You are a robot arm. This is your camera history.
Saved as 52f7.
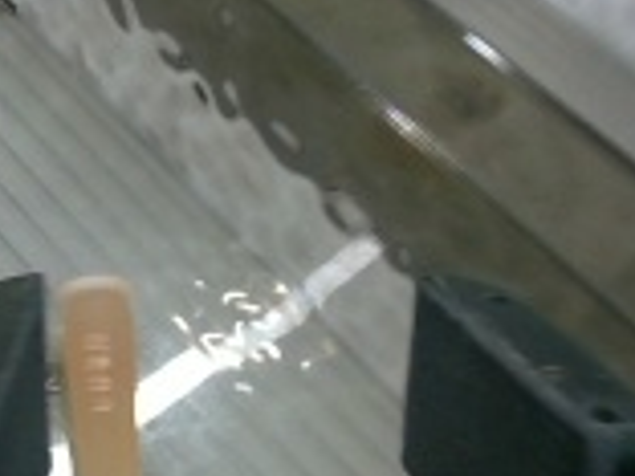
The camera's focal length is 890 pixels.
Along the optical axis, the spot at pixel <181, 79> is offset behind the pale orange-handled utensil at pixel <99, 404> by five centimetres.
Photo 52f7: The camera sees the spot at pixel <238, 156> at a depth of twenty-five centimetres.
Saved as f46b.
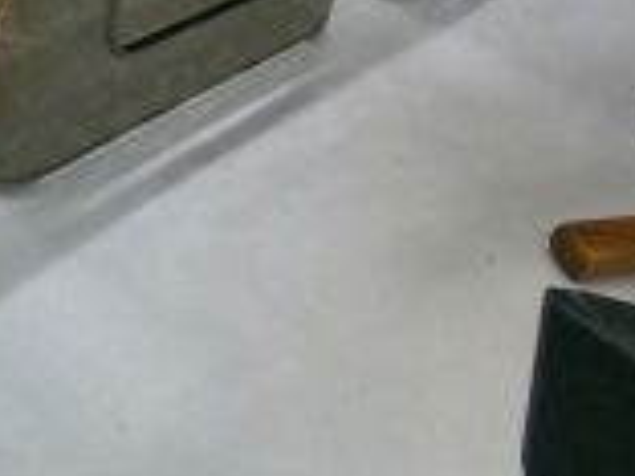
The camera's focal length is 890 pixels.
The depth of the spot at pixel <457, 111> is thirty-one centimetres.
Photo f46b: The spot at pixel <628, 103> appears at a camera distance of thirty-four centimetres.
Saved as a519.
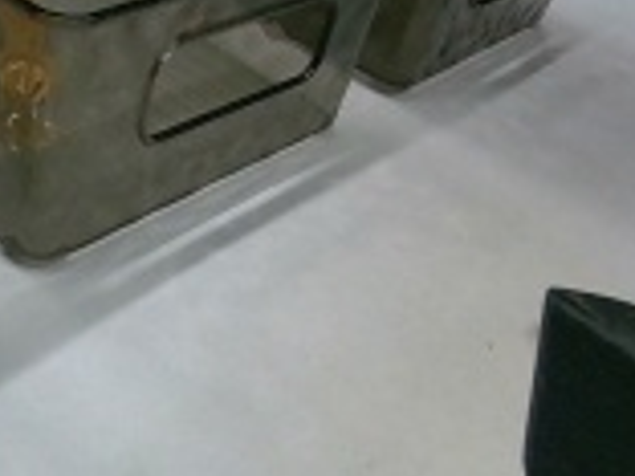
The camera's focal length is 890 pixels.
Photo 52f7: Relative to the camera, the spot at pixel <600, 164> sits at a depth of twenty-two centimetres.
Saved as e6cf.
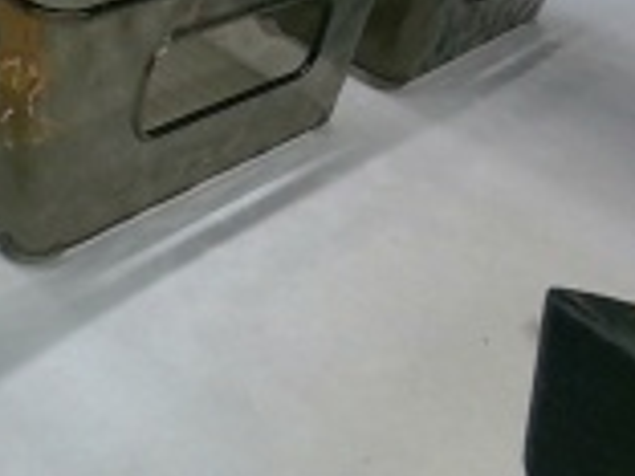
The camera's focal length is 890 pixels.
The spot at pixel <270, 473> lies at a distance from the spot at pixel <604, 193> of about twenty centimetres.
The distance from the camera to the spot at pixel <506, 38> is forty-five centimetres.
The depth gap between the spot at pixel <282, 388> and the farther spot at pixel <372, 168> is ten centimetres.
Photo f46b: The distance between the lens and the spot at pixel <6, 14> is nineteen centimetres.
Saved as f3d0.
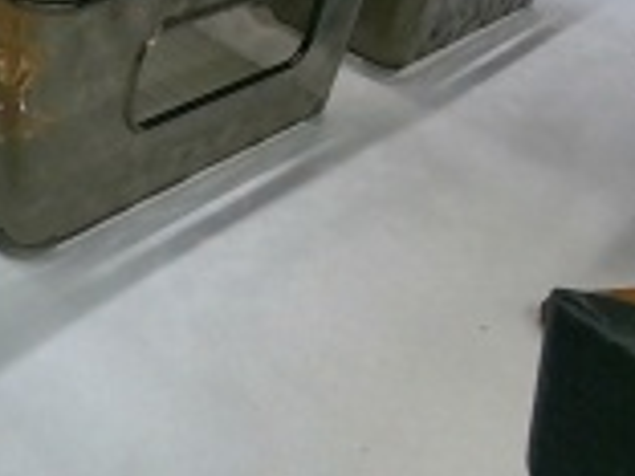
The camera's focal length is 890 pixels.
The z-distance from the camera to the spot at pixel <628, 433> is nine centimetres.
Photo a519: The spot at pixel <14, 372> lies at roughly twenty-one centimetres from the camera.
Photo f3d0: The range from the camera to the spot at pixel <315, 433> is twenty-two centimetres.
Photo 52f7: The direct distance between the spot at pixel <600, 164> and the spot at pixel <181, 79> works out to eleven centimetres.
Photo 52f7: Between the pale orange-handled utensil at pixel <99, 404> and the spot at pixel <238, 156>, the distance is eight centimetres.
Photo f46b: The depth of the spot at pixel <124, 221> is twenty-three centimetres.
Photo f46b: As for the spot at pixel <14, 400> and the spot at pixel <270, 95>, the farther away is the spot at pixel <270, 95>.
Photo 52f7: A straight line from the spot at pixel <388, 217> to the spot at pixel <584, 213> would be five centimetres long.
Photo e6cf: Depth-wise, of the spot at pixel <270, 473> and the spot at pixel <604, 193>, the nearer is the spot at pixel <270, 473>.
